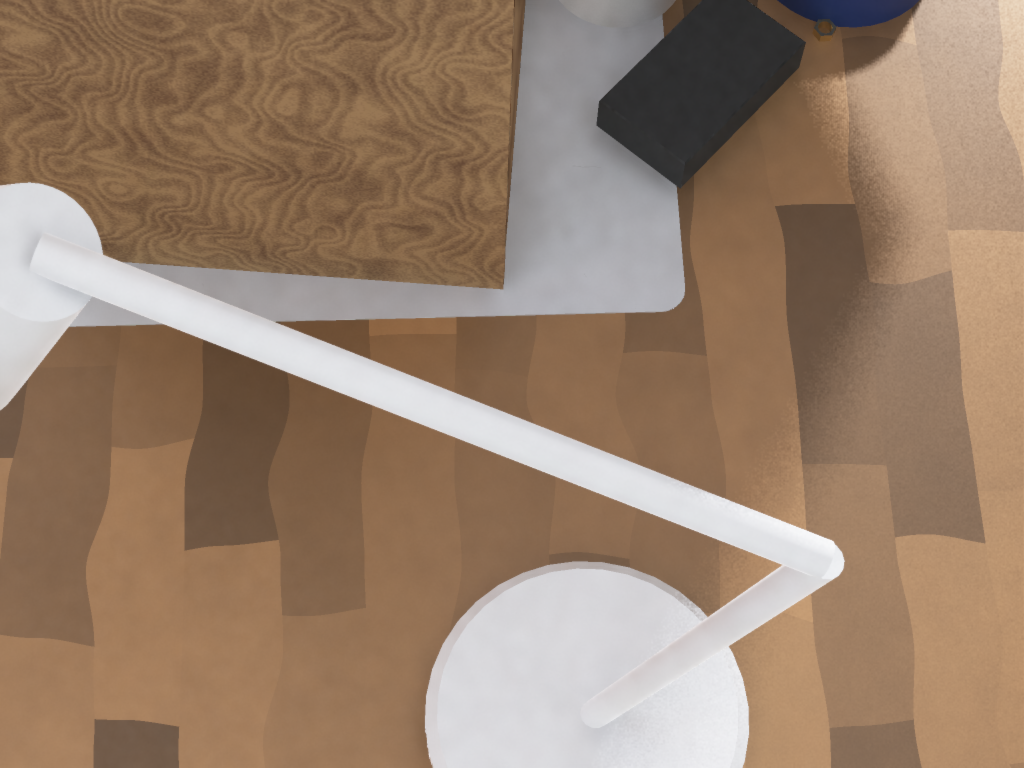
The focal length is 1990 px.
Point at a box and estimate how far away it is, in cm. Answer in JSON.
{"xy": [699, 86], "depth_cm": 93.0}
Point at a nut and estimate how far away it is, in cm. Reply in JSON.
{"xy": [827, 25], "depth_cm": 97.2}
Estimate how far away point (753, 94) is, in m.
0.93
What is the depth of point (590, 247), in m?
0.92
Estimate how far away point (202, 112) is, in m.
0.79
